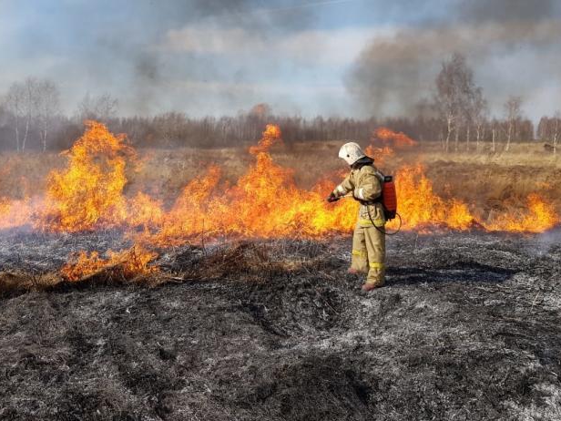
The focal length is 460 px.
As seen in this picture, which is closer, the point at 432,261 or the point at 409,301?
the point at 409,301

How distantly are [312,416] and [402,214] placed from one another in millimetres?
10828

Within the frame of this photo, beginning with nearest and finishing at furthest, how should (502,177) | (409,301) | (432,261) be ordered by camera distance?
(409,301)
(432,261)
(502,177)

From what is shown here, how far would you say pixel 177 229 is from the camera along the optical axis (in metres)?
12.1

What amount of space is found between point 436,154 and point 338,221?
40.0 feet

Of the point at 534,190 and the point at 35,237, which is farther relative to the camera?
the point at 534,190

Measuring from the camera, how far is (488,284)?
7.43 metres

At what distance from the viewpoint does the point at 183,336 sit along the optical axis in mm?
5486

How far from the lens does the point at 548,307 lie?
6355mm

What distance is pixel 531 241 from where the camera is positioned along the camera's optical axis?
37.3 feet

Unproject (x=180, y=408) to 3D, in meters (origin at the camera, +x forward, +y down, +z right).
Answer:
(4.02, 1.72, -0.86)

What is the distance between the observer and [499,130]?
117ft

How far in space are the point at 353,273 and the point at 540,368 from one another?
366cm

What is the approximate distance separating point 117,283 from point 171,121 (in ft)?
53.0

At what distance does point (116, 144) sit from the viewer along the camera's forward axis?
498 inches

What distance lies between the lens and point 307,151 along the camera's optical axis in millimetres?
21291

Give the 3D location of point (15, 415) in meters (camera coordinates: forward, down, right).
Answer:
(3.90, 1.69, -2.19)

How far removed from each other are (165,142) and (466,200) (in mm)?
14812

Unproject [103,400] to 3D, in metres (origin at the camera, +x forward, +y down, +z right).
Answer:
(4.11, 1.67, -1.56)

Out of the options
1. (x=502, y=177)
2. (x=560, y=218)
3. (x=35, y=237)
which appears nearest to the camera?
(x=35, y=237)

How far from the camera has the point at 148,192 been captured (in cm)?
1949

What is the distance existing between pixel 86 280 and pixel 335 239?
590cm
